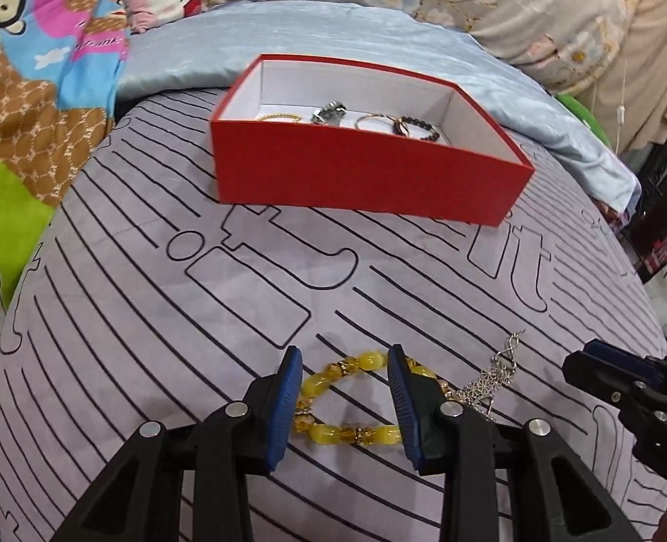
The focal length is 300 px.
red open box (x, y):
x=363, y=173
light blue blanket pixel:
x=295, y=32
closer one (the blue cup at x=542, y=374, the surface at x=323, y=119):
not in view
